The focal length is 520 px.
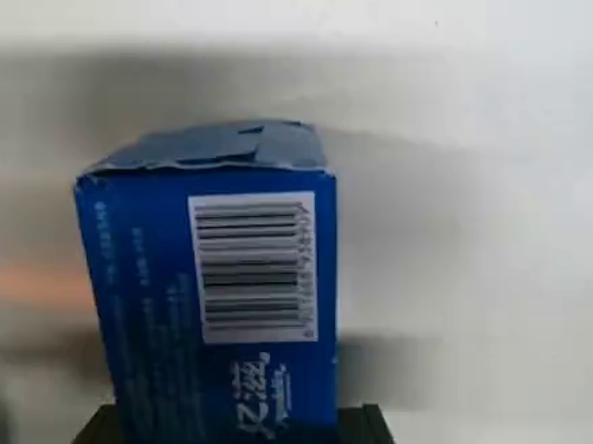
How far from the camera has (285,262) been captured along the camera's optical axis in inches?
4.27

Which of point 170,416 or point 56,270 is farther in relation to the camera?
point 56,270

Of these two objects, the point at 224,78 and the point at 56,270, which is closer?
the point at 224,78

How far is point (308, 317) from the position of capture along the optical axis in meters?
0.11

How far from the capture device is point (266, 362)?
11.5 cm

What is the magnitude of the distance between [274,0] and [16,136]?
0.295ft

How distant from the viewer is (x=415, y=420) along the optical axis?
0.629 ft

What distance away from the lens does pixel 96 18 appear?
0.15 metres

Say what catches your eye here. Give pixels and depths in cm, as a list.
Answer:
- Oreo cookies (224,323): 11.3 cm

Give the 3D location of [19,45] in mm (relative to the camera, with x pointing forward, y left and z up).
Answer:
(154, 82, 52)

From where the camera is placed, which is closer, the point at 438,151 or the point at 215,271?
the point at 215,271

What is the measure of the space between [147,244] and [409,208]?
90 millimetres

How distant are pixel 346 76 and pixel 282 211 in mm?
66

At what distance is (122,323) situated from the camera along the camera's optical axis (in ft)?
0.37

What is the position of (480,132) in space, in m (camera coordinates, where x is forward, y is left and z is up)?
(0.160, -0.054, 0.026)

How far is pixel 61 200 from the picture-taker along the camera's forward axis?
0.17 meters

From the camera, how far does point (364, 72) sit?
155 millimetres

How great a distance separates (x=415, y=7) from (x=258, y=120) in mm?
54
